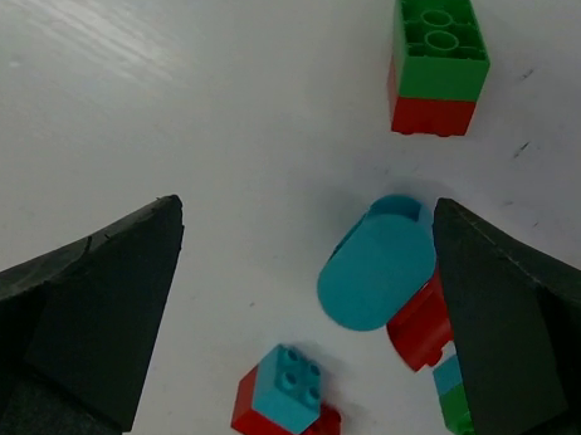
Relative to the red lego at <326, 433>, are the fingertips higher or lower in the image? higher
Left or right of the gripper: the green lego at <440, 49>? right
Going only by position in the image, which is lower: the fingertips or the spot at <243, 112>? the fingertips
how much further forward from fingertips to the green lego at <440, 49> 6.6 cm
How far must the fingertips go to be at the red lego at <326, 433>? 19.2 cm
